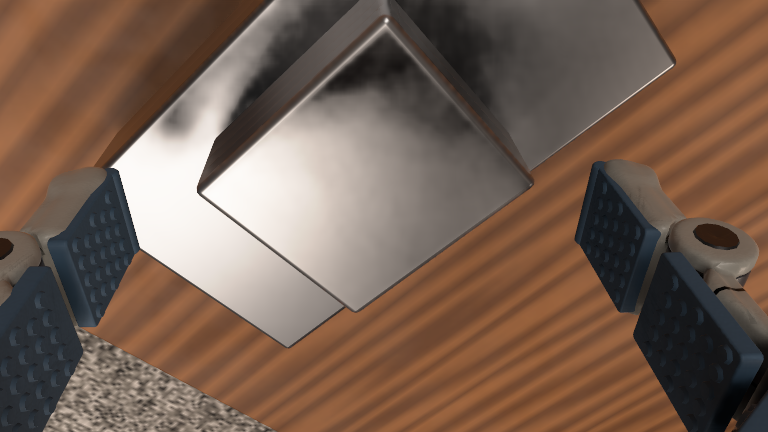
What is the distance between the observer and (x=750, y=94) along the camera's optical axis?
0.212 meters

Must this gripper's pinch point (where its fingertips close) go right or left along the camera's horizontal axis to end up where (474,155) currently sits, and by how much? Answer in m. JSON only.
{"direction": "right", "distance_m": 0.026}

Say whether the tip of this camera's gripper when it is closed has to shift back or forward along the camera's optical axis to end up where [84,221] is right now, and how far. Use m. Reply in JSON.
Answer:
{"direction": "back", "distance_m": 0.025}

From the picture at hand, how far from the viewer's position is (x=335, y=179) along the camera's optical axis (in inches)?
5.33

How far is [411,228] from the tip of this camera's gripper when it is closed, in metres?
0.015

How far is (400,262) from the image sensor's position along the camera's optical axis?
150 millimetres

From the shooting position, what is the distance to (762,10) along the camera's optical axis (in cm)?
19.5

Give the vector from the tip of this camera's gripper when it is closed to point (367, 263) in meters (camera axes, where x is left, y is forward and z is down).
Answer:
(-0.001, 0.010, 0.015)

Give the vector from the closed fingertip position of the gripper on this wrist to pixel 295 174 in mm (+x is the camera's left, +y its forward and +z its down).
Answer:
(15, -6, -6)

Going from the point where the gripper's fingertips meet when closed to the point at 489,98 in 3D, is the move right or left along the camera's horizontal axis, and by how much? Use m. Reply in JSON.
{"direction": "right", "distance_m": 0.034}

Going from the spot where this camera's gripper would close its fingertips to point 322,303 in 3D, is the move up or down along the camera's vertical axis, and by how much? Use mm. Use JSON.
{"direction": "down", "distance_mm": 32}

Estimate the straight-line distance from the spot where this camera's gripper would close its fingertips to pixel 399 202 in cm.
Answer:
0.9

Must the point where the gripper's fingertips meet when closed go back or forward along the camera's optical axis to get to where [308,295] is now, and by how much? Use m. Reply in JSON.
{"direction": "forward", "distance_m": 0.051}

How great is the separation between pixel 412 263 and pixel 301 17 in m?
0.066

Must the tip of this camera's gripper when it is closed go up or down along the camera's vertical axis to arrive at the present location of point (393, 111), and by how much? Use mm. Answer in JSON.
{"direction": "up", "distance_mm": 19}

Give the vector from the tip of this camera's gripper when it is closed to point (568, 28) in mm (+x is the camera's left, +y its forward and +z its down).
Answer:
(-52, 8, -44)

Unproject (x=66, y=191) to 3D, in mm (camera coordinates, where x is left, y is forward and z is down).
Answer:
(65, 120, -5)

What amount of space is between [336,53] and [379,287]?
2.44 inches

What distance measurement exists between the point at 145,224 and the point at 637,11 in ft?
0.476

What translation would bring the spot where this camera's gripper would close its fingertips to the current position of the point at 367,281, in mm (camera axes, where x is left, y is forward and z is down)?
(-1, 13, 20)
